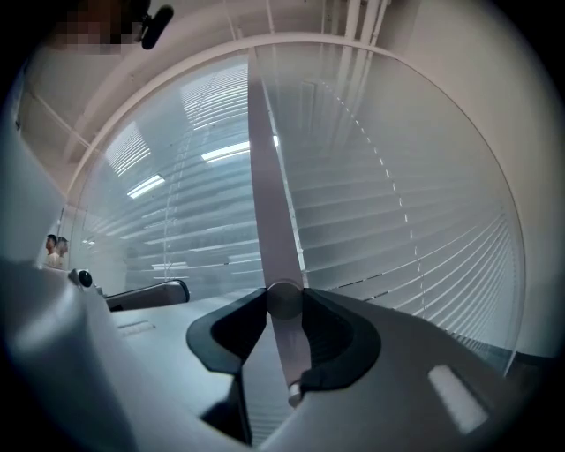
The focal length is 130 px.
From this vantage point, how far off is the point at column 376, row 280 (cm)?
14.4
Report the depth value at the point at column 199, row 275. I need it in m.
0.168
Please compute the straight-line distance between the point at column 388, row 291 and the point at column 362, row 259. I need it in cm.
6.0
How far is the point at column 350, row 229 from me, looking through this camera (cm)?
16.5
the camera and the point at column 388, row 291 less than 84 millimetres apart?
No
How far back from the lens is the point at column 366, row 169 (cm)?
19.0
